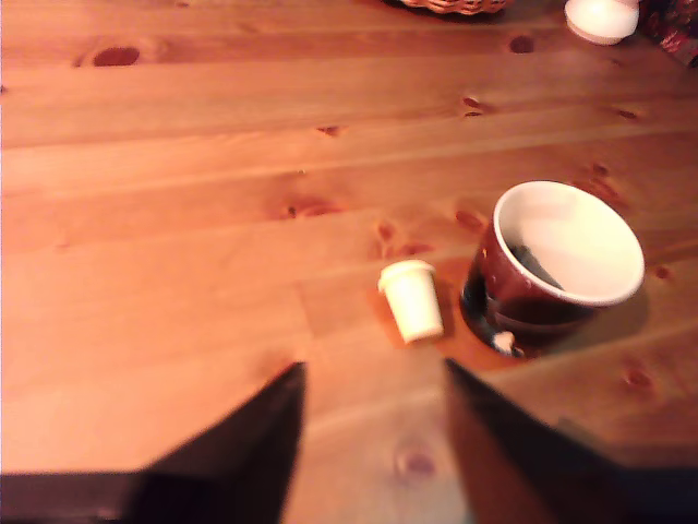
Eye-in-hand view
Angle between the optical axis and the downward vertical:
37°
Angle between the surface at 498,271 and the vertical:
6°
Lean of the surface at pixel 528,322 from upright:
5°
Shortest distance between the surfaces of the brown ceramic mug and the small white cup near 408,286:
1.9 cm
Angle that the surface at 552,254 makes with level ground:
84°
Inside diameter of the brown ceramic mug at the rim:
7.6 cm
